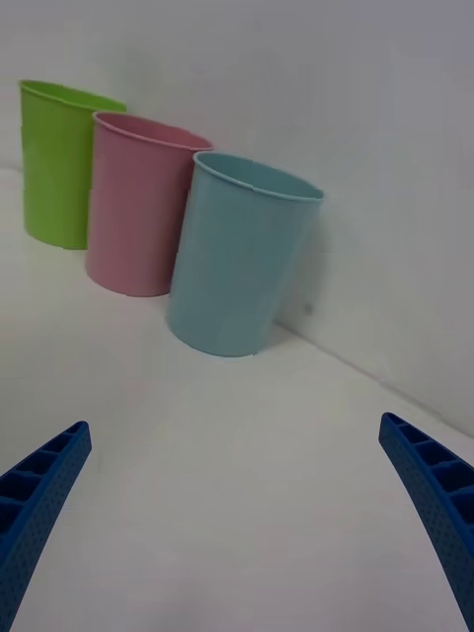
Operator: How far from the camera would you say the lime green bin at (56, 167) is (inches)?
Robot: Somewhere near 22.7 inches.
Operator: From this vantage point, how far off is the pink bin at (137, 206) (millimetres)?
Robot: About 498 millimetres.
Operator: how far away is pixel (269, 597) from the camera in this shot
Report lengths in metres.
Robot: It's 0.281 metres away.
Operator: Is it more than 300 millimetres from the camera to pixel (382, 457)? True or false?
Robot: True.
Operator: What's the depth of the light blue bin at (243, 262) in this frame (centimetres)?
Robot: I'd estimate 43.6 centimetres.
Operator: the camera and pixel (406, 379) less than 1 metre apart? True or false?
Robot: True.
